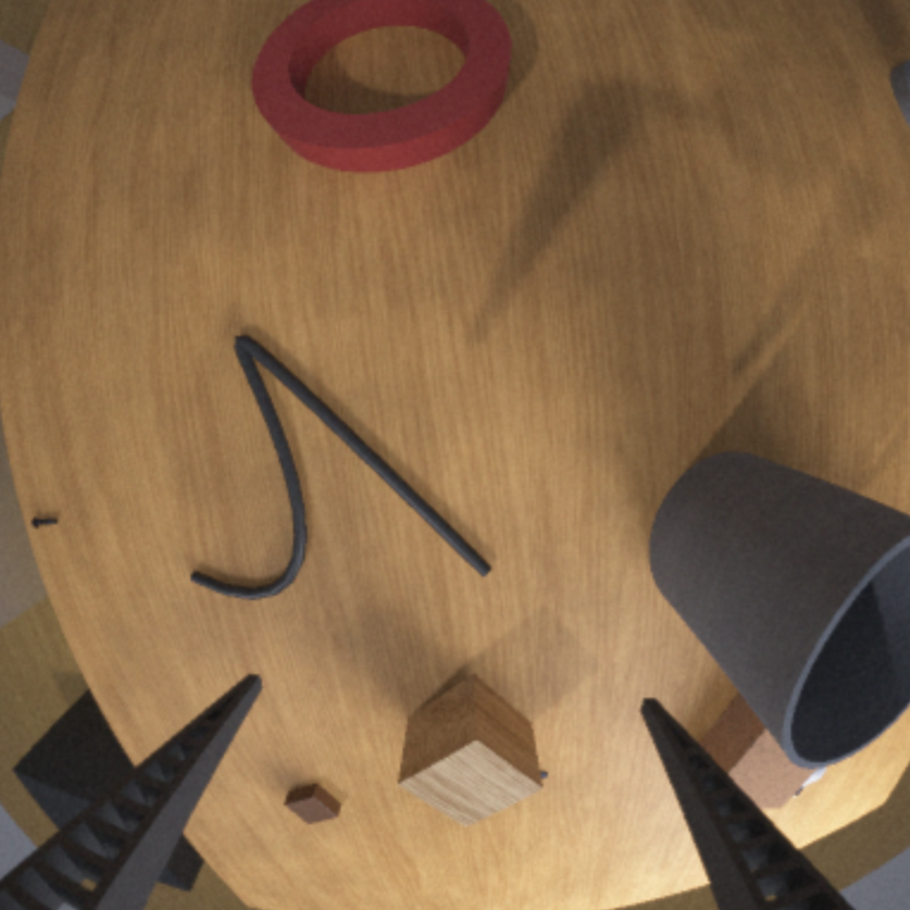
The roll of tape at column 394, row 129 sits 20 cm from the gripper's fingertips.
From the hand camera's perspective, the block at column 313, row 803 is offset from the gripper centerline by 17 cm down.
Compared with the jaws, the mug at column 789, row 589 is off to the right.
In the wrist camera view, aligning the jaws with pixel column 163, row 544 takes a move of 16 cm to the left and 1 cm up.
The approach depth from the fingertips to the cube at column 470, row 753 is about 5 cm.
To line the gripper up with the block at column 313, row 803, it needs to move 9 cm to the left.
